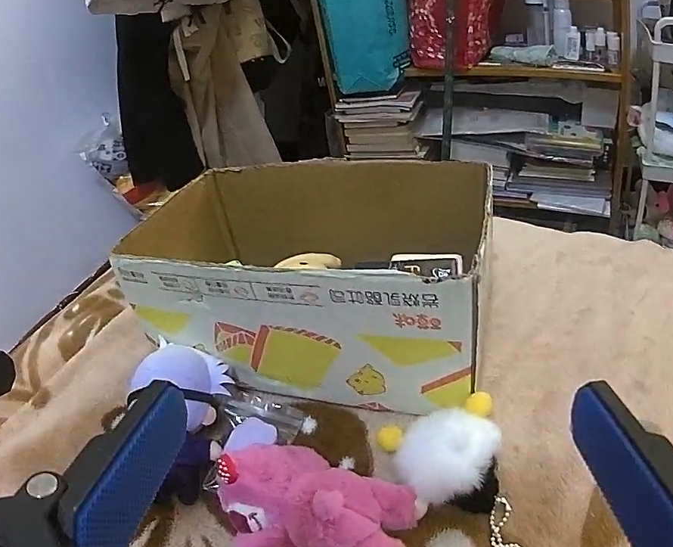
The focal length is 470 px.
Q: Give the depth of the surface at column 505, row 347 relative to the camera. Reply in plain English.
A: I'd estimate 0.32 meters.
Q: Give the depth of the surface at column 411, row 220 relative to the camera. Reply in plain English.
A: I'd estimate 0.36 meters.
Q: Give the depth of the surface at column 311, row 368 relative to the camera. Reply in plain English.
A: I'd estimate 0.29 meters.
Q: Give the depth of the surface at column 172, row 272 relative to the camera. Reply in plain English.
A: I'd estimate 0.27 meters.
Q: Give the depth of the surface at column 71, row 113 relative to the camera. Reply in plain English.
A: I'd estimate 1.06 meters.
